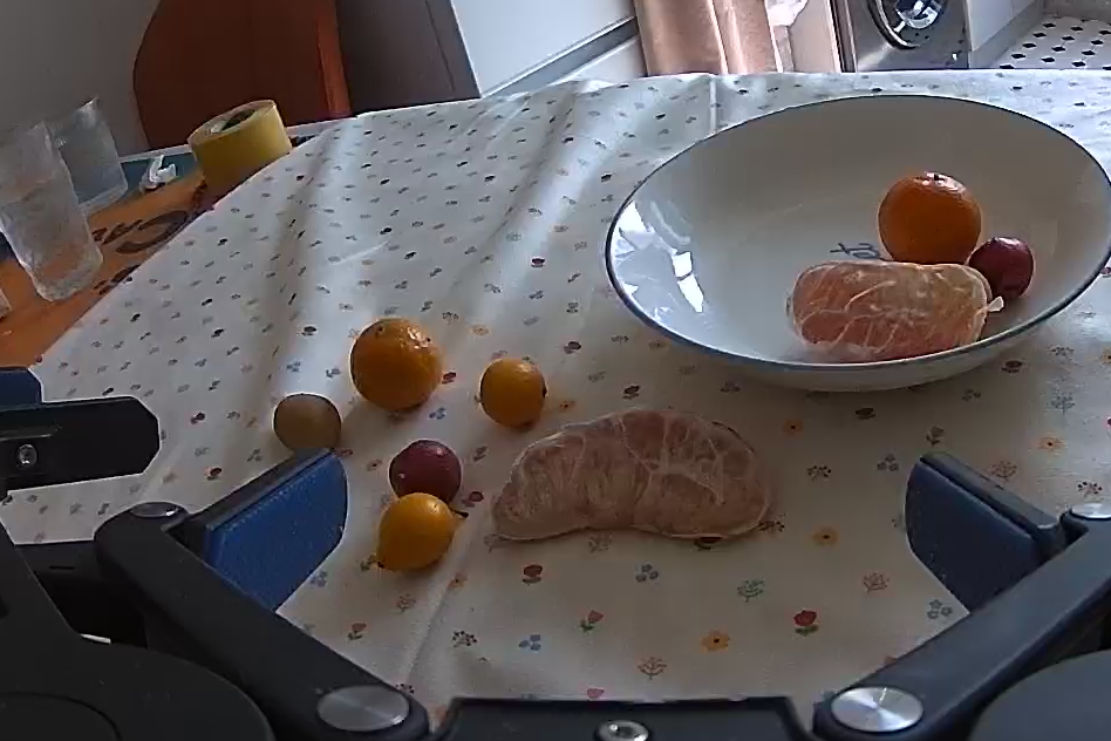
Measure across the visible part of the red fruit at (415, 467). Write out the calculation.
Real size ≈ 2.6 cm
Edges: (389, 464), (462, 474)
Apparent size = sqrt((462 - 389)^2 + (474 - 464)^2) = 74 px
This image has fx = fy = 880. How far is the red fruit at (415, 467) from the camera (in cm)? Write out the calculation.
Depth = focal length * real size / apparent size = 880 * 2.6 / 74 = 30.9 cm
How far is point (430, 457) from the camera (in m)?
0.292
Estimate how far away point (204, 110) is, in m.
1.268
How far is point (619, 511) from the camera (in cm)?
26.8
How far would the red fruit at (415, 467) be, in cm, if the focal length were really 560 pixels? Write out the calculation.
Depth = focal length * real size / apparent size = 560 * 2.6 / 74 = 19.7 cm
